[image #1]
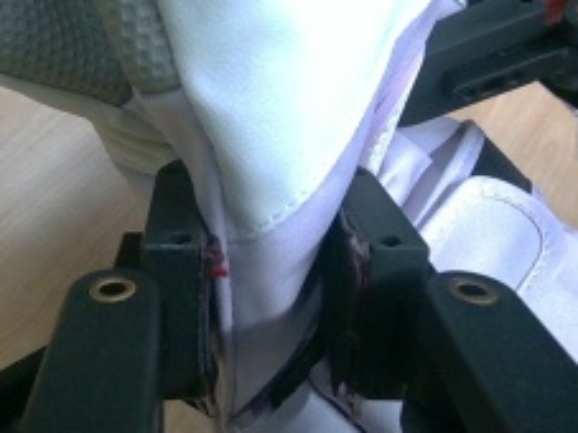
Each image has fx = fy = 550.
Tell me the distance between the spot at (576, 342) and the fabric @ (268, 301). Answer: 5.4 cm
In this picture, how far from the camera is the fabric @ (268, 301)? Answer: 8.9 cm
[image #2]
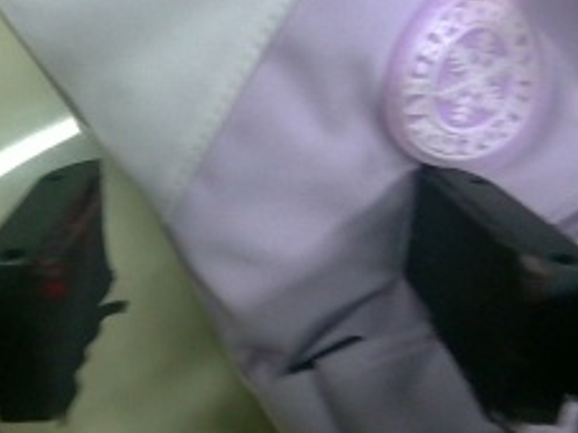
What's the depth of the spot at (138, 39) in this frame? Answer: 7.4 cm
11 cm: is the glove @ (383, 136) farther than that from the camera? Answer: No
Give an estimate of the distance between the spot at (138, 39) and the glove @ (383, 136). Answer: 3.8 cm
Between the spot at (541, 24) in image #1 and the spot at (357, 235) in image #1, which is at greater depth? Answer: The spot at (541, 24) in image #1
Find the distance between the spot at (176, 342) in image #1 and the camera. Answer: 8.0 cm
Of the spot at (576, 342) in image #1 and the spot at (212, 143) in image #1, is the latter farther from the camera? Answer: No
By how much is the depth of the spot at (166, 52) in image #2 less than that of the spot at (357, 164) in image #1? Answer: 2.3 cm
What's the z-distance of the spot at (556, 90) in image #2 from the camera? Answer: 9.2 cm
